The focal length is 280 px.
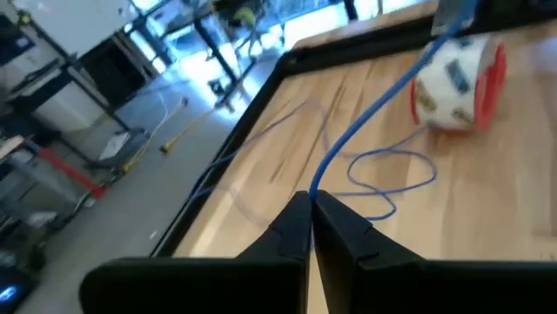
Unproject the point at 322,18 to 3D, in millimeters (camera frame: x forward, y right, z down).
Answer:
(3033, 450, -1522)

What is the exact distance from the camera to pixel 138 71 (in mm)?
3999

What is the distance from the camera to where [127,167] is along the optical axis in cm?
275.0

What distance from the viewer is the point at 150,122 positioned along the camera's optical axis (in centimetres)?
333.8

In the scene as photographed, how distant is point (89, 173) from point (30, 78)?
1008mm

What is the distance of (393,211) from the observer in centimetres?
27.0

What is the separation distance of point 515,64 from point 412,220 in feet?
0.77

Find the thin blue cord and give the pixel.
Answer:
[366, 113]

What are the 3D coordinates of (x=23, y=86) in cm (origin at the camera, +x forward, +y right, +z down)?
(238.7, -220.2, -62.3)

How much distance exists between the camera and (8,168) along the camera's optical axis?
2.31 m

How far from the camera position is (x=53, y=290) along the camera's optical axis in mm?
1835

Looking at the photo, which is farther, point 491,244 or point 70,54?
point 70,54

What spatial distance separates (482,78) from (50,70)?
3.24m

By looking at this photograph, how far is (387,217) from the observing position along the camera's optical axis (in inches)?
10.59

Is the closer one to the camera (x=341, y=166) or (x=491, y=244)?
(x=491, y=244)

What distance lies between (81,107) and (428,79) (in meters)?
4.61

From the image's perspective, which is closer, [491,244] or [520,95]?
[491,244]

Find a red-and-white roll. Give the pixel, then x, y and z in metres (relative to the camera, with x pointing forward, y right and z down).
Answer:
(459, 74), at (0.235, 0.150, -0.072)

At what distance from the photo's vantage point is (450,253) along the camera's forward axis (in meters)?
0.22
